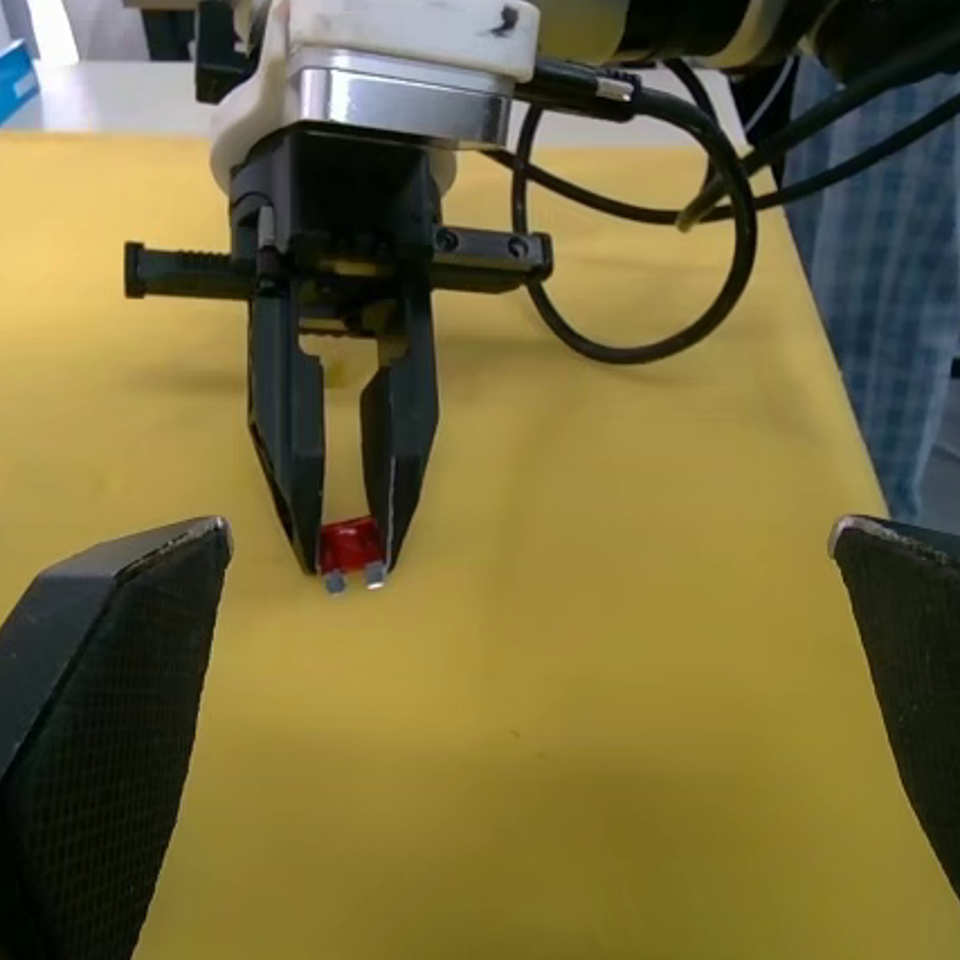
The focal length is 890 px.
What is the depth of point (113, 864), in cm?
6.9
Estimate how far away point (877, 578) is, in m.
0.09
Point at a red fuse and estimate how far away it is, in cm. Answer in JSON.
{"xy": [349, 547], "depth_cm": 22.0}
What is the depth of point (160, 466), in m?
0.26
